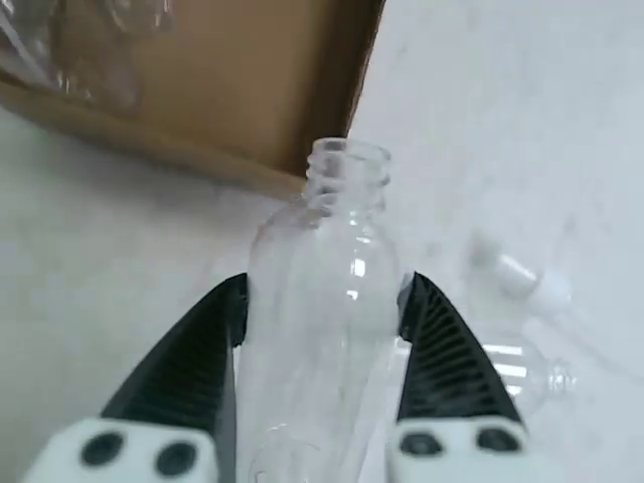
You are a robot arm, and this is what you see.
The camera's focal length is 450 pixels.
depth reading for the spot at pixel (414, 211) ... 25 centimetres.
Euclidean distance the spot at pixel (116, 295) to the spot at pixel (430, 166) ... 18 centimetres.
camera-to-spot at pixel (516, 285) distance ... 25 centimetres.
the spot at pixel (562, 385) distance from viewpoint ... 24 centimetres.
